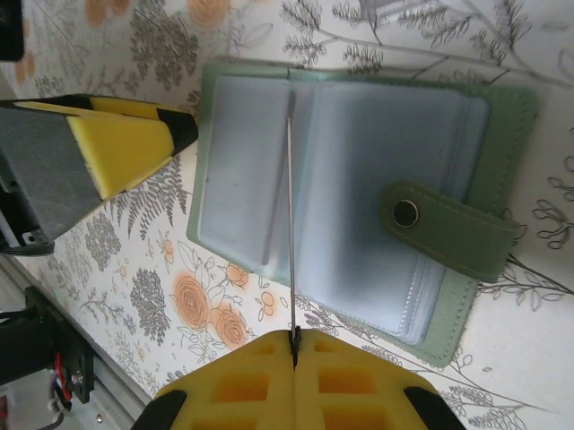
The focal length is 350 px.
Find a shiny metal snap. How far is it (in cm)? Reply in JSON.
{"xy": [405, 213], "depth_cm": 13.2}
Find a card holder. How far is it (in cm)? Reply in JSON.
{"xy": [359, 193], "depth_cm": 15.1}
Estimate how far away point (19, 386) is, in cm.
60.2
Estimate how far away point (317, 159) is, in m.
0.163
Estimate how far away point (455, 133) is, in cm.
12.5
